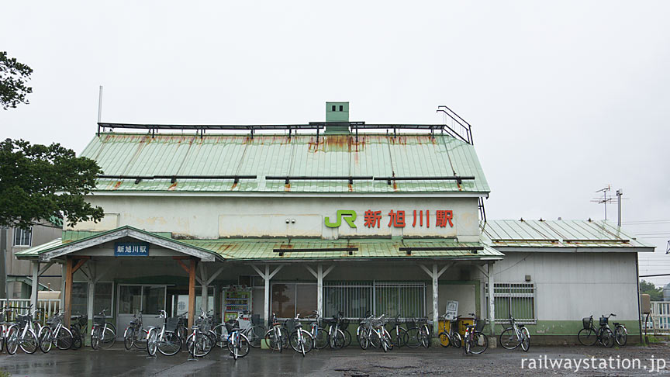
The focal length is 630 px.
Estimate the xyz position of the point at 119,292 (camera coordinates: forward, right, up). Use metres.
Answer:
(22.58, -7.69, -3.71)

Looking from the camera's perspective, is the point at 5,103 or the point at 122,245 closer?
the point at 5,103

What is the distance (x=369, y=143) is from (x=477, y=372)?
1364cm

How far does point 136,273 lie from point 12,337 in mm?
5446

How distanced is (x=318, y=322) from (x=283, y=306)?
2675mm

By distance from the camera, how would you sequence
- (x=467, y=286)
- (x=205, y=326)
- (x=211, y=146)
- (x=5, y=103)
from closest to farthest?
(x=5, y=103) < (x=205, y=326) < (x=467, y=286) < (x=211, y=146)

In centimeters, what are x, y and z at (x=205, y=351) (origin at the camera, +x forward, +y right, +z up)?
(1708, -350, -437)

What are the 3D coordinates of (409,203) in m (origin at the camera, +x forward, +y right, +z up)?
(22.44, 2.62, -0.53)

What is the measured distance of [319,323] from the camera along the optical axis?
64.0 feet

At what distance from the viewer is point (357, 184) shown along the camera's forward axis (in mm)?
22859

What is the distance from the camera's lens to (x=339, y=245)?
2142 centimetres

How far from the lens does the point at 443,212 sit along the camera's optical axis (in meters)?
22.3

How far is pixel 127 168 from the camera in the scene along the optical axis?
2392 centimetres

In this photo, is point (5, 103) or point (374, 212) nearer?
point (5, 103)

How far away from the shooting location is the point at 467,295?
71.4ft

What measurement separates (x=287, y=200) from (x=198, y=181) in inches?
136

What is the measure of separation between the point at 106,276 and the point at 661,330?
1979 cm

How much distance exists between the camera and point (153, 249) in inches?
753

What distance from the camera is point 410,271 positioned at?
21.9 meters

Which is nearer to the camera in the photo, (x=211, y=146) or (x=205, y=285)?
(x=205, y=285)

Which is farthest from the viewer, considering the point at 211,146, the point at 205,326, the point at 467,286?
the point at 211,146

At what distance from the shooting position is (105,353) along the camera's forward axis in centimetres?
1806

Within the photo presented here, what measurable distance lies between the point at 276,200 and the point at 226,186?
1924 mm
